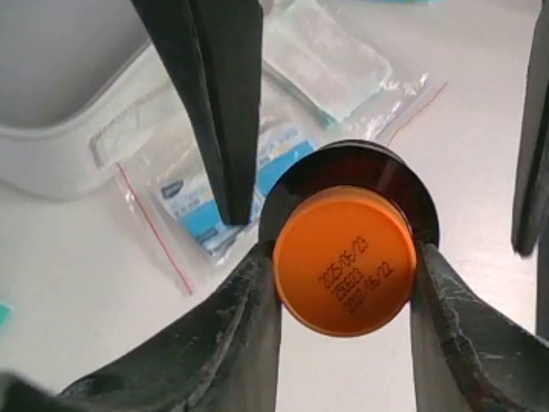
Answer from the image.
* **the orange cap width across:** 2.8 centimeters
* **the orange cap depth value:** 13.0 centimeters
